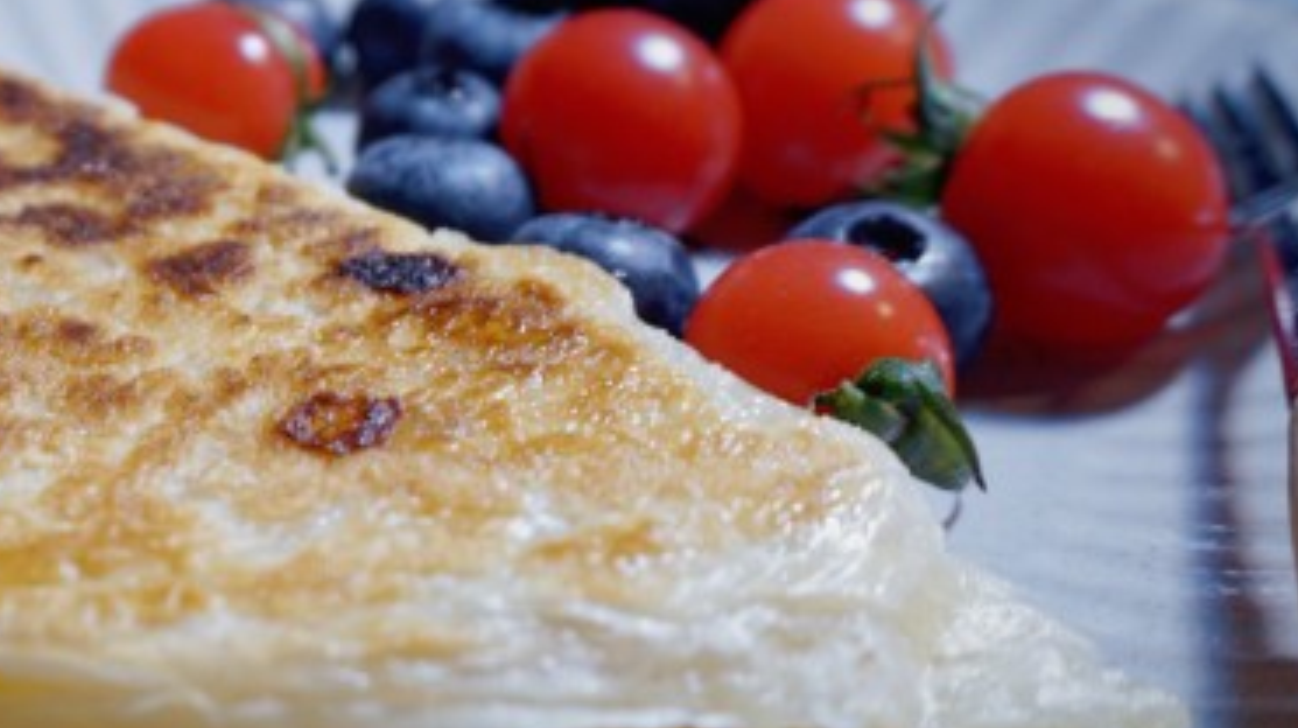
<question>I'm curious how wide the red cherry tomato near (1089,208) is.</question>
<answer>0.026 m</answer>
<question>What distance separates the red cherry tomato near (1089,208) from the blueberry near (446,183)?</question>
<answer>0.065 m</answer>
<question>How big is the blueberry near (446,183) along its longest side?</question>
<answer>0.019 m</answer>
